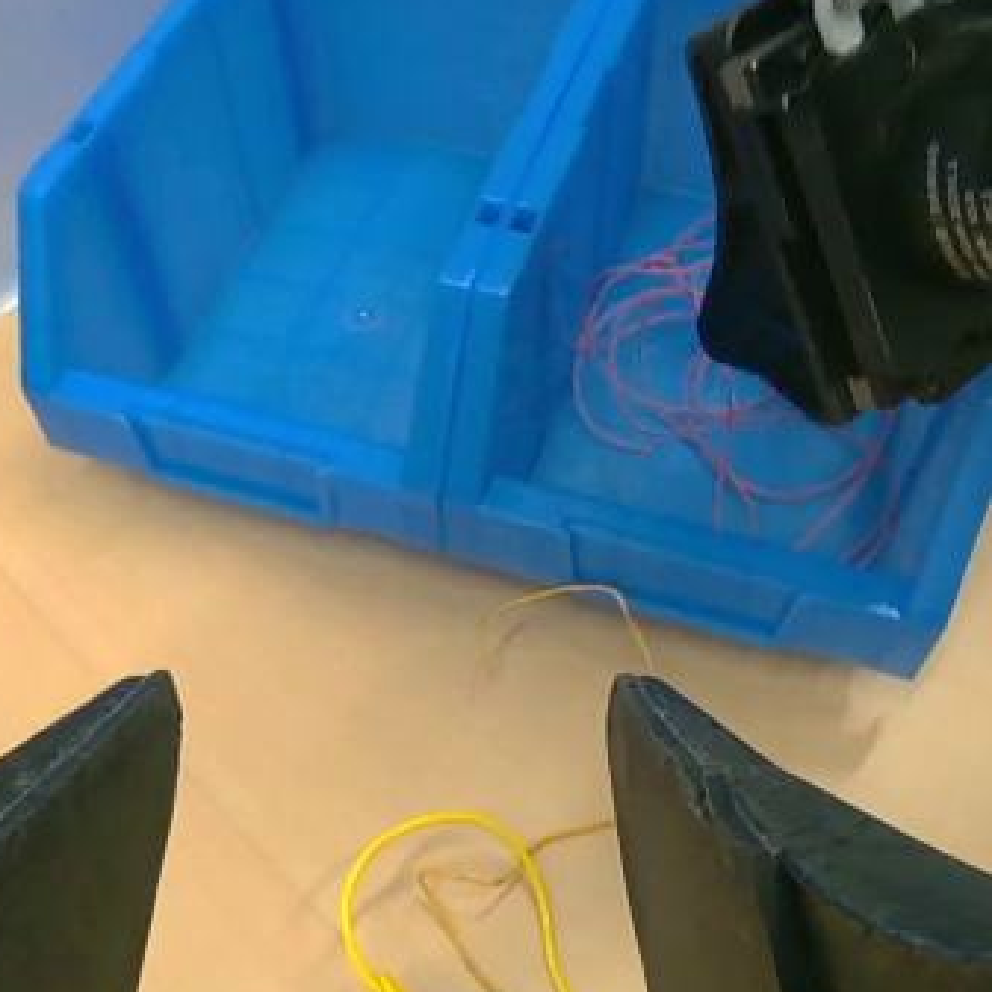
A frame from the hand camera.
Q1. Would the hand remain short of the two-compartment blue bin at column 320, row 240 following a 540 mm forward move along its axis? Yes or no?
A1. no

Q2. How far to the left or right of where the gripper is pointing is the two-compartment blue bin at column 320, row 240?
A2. left 0.043 m

